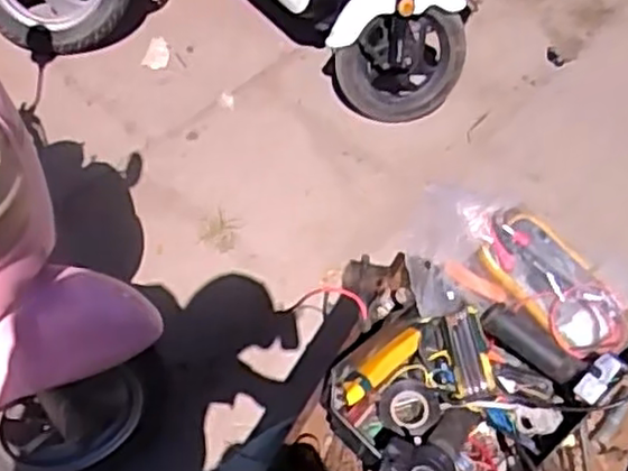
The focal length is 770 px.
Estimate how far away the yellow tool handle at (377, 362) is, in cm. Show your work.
Edge pixels: (343, 397), (421, 331)
True size ≈ 11.0 cm
Apparent size = √((421 − 343)² + (397 − 331)²) = 102 px
Distance from the camera = focal length × true size / apparent size = 770 × 11.0 / 102 = 83.0 cm
